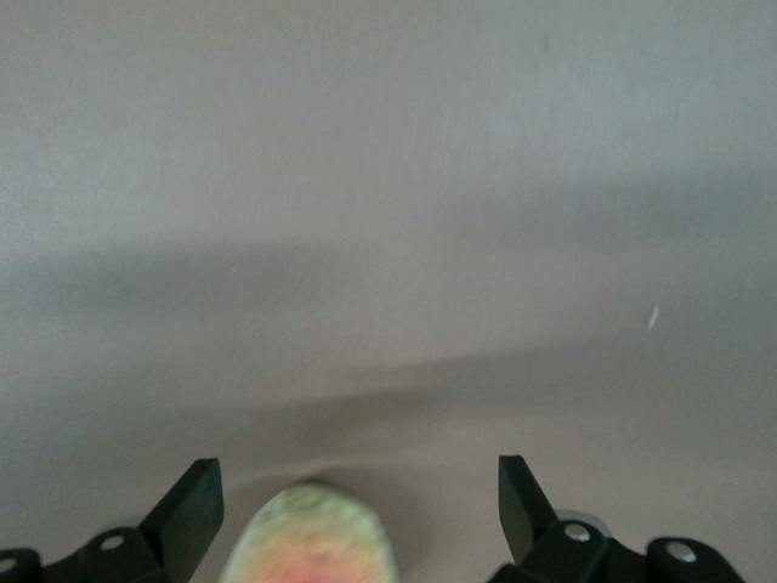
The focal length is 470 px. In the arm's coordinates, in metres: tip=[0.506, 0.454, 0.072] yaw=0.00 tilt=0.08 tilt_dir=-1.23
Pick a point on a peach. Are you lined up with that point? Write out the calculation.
Peach: pixel (318, 541)
Where the gripper would land: (364, 388)
Gap right in the image ≈ -0.021 m
Gap up in the image ≈ -0.058 m
Image right, in the arm's axes = (cos(yaw), sin(yaw)) = (cos(0.00), sin(0.00)) = (1.000, 0.000)
Image up, in the arm's axes = (-sin(yaw), cos(yaw)) = (0.000, 1.000)
Move = gap right × image right + gap up × image up = -0.021 × (1.000, 0.000) + (-0.058) × (0.000, 1.000) = (-0.021, -0.058) m
New position = tip + move = (0.506, 0.454) + (-0.021, -0.058) = (0.485, 0.396) m
Length of the move = √((-0.021)² + (-0.058)²) = 0.062 m
Lined up (within 0.02 m)? 0.062 ≥ 0.02, so no
